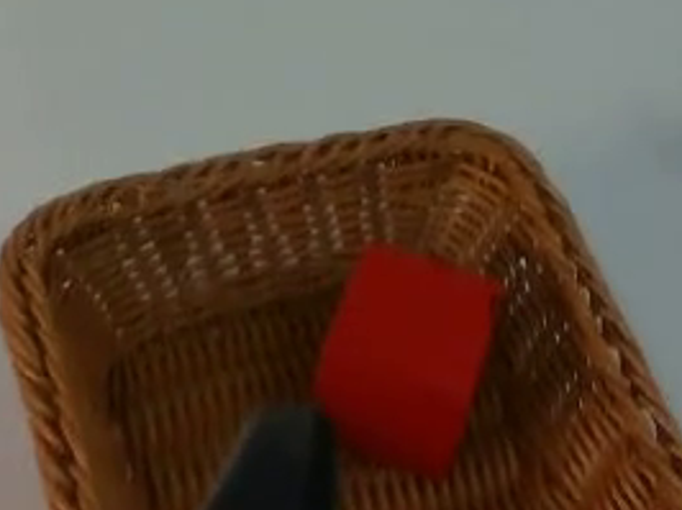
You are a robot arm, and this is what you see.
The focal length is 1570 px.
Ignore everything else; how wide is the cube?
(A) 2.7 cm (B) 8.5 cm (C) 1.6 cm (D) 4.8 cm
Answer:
D
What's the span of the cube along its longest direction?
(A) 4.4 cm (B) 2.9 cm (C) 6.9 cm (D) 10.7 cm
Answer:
C
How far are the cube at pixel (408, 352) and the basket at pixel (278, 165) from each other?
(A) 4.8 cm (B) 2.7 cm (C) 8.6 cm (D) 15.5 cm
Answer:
C
